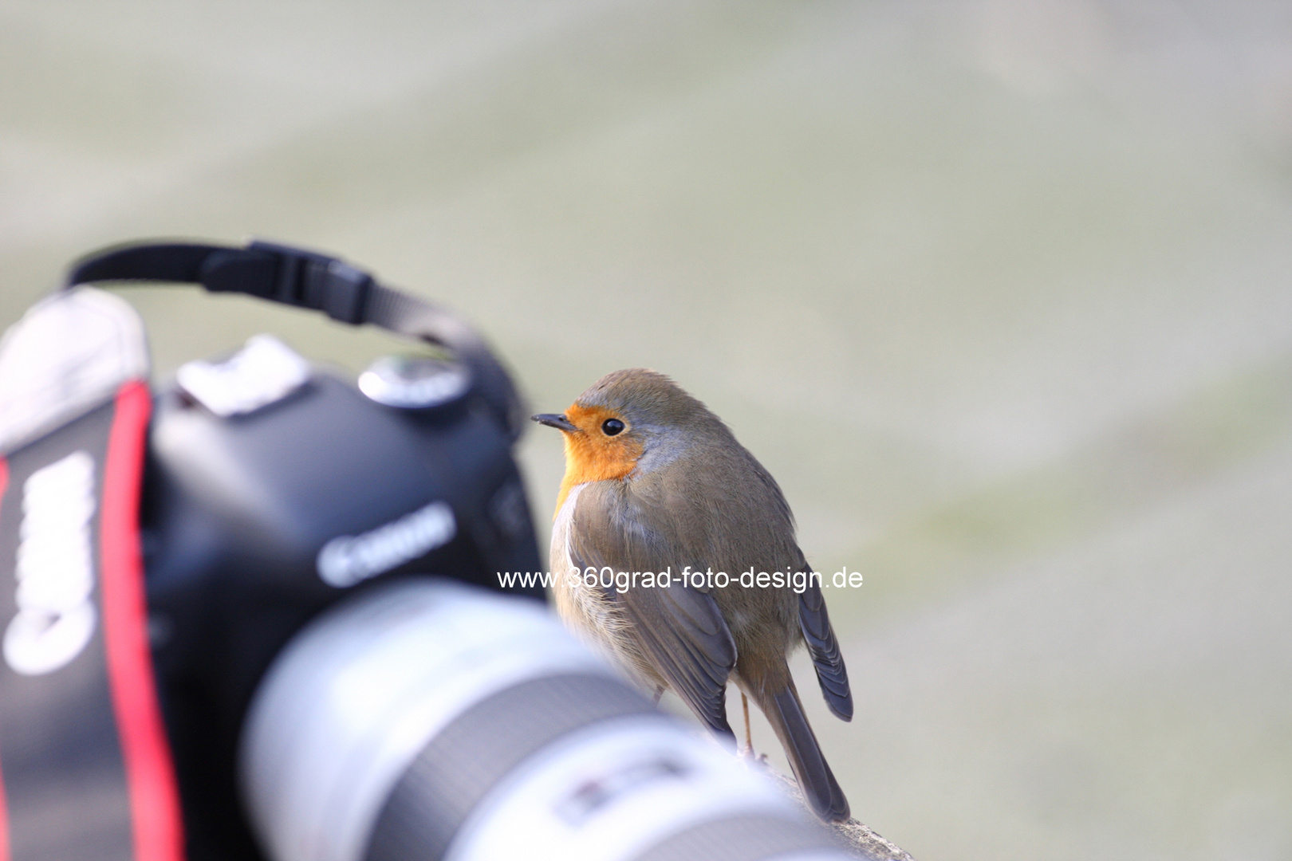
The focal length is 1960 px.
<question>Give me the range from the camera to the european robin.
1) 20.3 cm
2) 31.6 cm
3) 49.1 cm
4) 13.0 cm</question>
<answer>3) 49.1 cm</answer>
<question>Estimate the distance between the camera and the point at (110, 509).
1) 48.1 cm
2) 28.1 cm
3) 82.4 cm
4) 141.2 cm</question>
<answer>1) 48.1 cm</answer>
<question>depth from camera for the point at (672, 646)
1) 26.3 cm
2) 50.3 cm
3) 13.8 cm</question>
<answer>2) 50.3 cm</answer>
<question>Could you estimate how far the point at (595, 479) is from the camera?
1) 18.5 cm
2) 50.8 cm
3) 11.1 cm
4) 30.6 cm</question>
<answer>2) 50.8 cm</answer>
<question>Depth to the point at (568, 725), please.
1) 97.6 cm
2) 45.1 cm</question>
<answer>2) 45.1 cm</answer>
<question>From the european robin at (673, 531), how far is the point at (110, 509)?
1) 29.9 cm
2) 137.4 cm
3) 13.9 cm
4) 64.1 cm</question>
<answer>3) 13.9 cm</answer>
